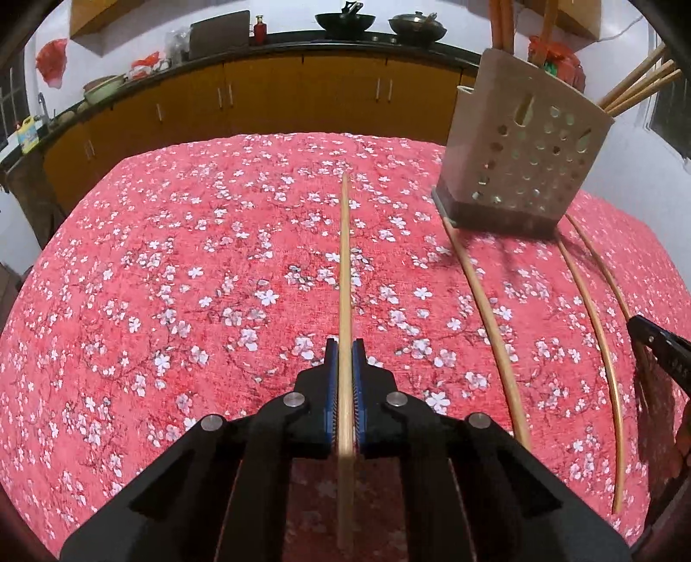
Prompt: Range to the spot at pixel [204, 83] in centimetres? Reply in plain English.
Response: Somewhere near 89 cm.

Prompt: Range to the chopstick at [344, 268] in centimetres? Reply in plain English.
Response: Somewhere near 16 cm.

Prompt: Range to the holder at [518, 160] in centimetres? Reply in plain English.
Response: Somewhere near 15 cm.

Prompt: Range to the spot at pixel [156, 381] in centimetres? Reply in plain English.
Response: Somewhere near 11 cm.

Prompt: Range to the spot at pixel [324, 202] in centimetres? Reply in plain English.
Response: Somewhere near 21 cm.

